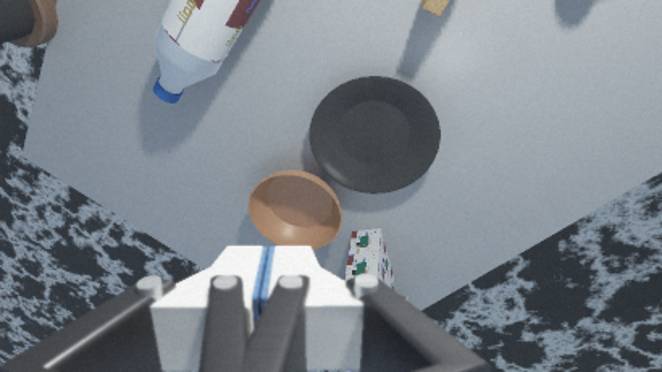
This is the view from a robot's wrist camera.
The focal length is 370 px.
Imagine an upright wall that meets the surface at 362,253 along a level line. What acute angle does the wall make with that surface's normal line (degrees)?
90°
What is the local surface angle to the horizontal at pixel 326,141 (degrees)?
29°
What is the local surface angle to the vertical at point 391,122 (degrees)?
90°
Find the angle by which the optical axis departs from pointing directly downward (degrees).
35°
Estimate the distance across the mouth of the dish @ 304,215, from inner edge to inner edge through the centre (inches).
5in
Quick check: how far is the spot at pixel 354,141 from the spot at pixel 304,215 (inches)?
5in
